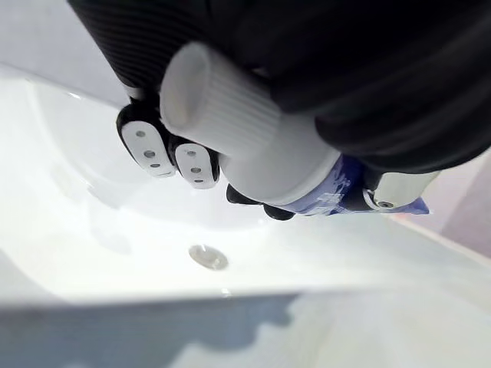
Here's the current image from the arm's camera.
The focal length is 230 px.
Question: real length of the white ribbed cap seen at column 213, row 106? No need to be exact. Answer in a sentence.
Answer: Along its longest axis, the white ribbed cap seen at column 213, row 106 measures 0.03m.

